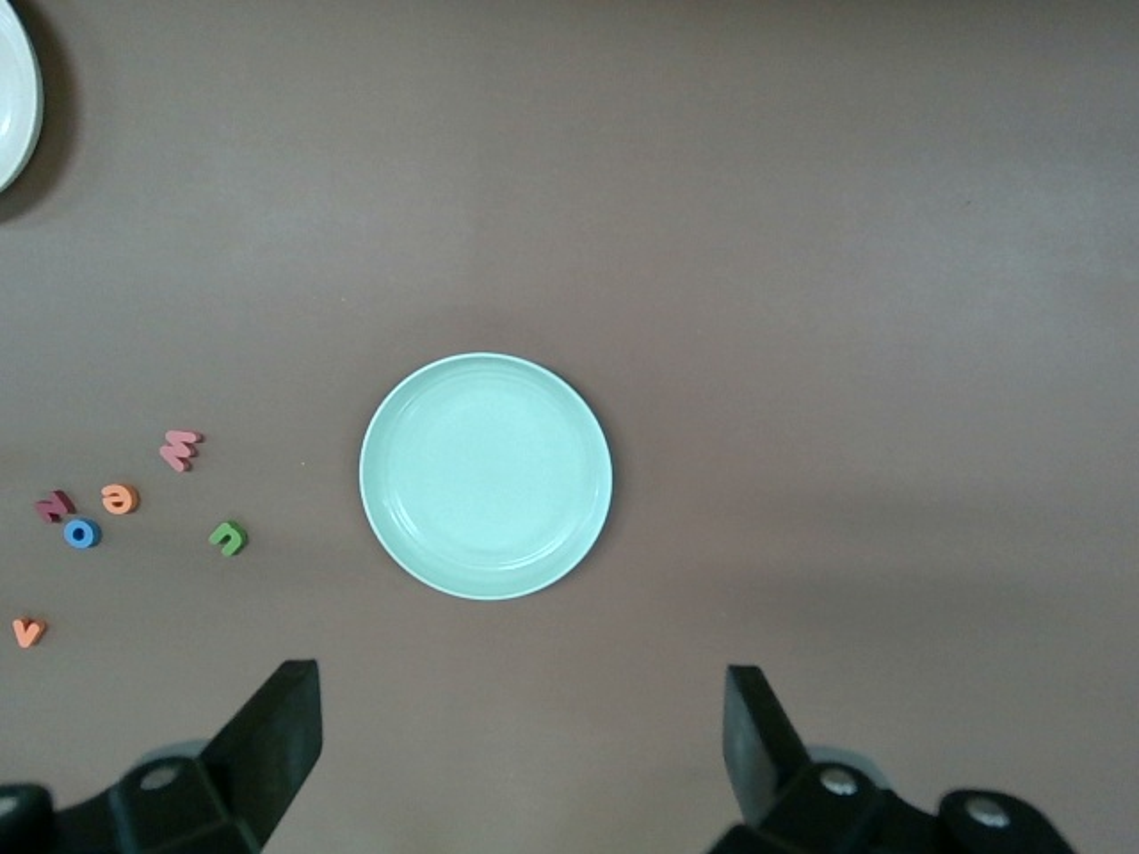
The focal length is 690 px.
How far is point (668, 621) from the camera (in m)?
0.576
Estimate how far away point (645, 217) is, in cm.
52.7
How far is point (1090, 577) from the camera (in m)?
0.554
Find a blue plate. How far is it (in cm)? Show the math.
Location: (484, 458)
Endpoints: (360, 475), (611, 475)
Apparent size = 611 - 360 = 251 px
True size ≈ 19.8 cm
Depth = focal length * true size / apparent size = 690 * 19.8 / 251 = 54.4 cm
